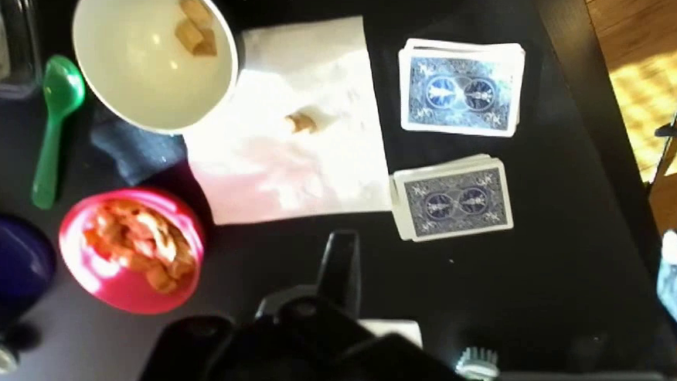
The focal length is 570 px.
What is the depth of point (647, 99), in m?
1.16
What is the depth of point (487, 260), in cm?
50.4
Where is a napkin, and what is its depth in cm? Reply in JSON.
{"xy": [287, 187], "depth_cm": 49.5}
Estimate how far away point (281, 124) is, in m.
0.47
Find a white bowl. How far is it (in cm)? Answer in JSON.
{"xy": [147, 49], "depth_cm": 43.7}
